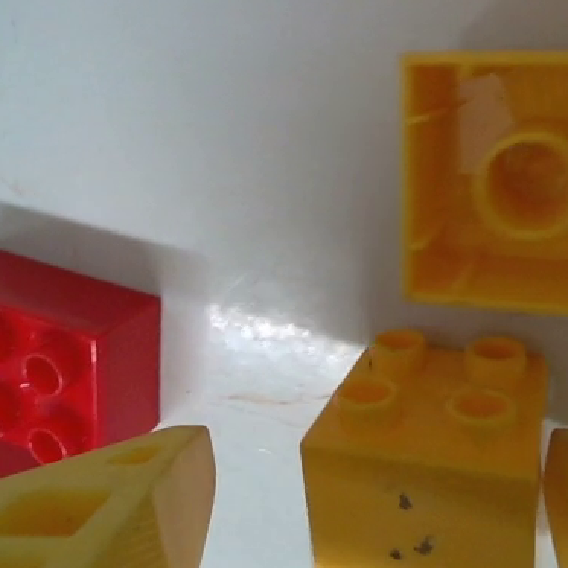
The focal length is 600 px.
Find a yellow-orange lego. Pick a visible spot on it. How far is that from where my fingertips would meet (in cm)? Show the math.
Where the fingertips would meet: at (380, 457), depth ≈ 9.4 cm
Yellow-orange lego: at (421, 456), depth ≈ 7.9 cm
Forward = object depth - fingertip depth = 7.9 - 9.4 = -1.5 cm
Right of the fingertips ≈ 0.5 cm
Down from the fingertips ≈ -0.6 cm
Total distance = sqrt(forward^2 + right^2 + down^2) = sqrt((-1.5)^2 + 0.5^2 + (-0.6)^2) = 1.7 cm
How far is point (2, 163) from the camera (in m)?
0.125
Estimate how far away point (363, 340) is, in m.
0.110
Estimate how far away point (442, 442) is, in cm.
8.1
